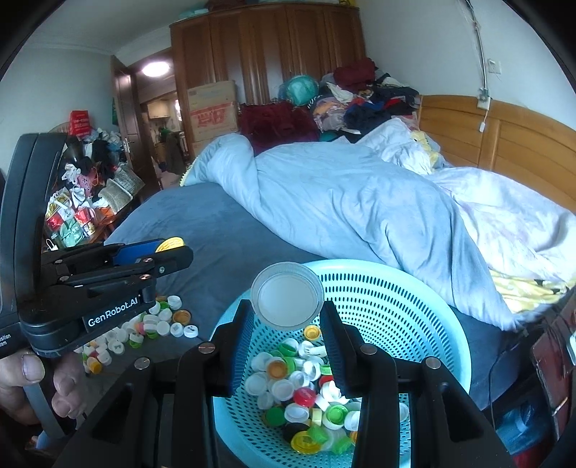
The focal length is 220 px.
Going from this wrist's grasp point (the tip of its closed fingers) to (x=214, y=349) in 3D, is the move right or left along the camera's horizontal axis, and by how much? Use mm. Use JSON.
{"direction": "left", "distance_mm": 27}

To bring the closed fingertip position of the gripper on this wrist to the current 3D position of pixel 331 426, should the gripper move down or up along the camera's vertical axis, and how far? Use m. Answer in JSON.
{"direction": "down", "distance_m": 0.196}

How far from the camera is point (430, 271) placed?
15.73 inches

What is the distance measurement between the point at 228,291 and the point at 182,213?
614 mm

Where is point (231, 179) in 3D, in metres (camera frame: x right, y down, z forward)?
(-0.221, -0.298, 0.893)

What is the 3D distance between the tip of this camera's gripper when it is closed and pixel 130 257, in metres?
0.14

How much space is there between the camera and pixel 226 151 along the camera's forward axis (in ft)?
3.43

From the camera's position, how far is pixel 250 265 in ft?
1.95

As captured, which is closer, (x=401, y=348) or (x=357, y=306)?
(x=401, y=348)

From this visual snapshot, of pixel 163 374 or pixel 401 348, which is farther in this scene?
pixel 401 348

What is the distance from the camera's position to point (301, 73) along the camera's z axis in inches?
64.72

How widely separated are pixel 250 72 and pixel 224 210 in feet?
5.46

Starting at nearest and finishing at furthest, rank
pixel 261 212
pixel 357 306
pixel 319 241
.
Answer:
1. pixel 357 306
2. pixel 319 241
3. pixel 261 212

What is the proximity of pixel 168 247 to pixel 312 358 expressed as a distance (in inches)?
10.79

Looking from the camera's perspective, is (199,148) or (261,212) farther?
(199,148)

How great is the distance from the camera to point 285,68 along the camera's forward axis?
1605 millimetres

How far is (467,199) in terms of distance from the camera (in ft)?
1.76

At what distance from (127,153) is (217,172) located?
1.53m

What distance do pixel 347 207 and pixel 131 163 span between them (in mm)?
2218

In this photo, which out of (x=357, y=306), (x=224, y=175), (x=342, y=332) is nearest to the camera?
(x=342, y=332)

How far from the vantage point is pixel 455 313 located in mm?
354

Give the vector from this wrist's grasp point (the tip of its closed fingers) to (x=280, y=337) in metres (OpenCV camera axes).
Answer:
(-0.007, 0.125, 0.256)

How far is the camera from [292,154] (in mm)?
1144

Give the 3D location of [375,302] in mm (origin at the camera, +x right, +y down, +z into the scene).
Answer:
(168, 97, 371)

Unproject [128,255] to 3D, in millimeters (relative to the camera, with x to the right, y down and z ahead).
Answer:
(-131, 5, 153)

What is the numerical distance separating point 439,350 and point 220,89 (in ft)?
6.70

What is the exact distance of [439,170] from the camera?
2.550ft
